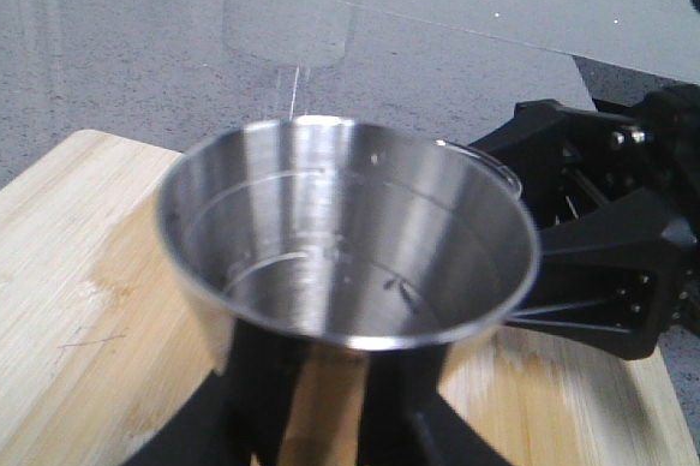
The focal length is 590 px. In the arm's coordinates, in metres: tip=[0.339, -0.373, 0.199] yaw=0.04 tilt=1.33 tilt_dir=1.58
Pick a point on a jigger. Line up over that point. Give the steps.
Jigger: at (341, 248)
Where the gripper would land: (314, 386)
Offset right in the picture ≈ -0.001 m
Offset up in the picture ≈ 0.001 m
Picture right, in the arm's axes = (cos(yaw), sin(yaw)) = (cos(0.04), sin(0.04)) = (0.999, 0.040)
Picture up, in the arm's axes = (-sin(yaw), cos(yaw)) = (-0.040, 0.999)
Move = offset right * picture right + offset up * picture up = -0.001 * (0.999, 0.040) + 0.001 * (-0.040, 0.999) = (-0.001, 0.001) m
Target = tip + move = (0.339, -0.373) + (-0.001, 0.001) = (0.338, -0.372) m
Length of the move = sqrt((-0.001)^2 + 0.001^2) = 0.001 m
Lined up before the move (within 0.02 m)? 0.001 < 0.02, so yes
